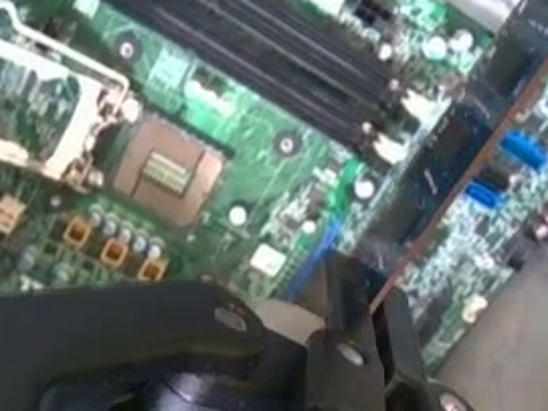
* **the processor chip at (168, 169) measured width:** 4.0 cm.
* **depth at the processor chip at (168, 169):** 34.7 cm.
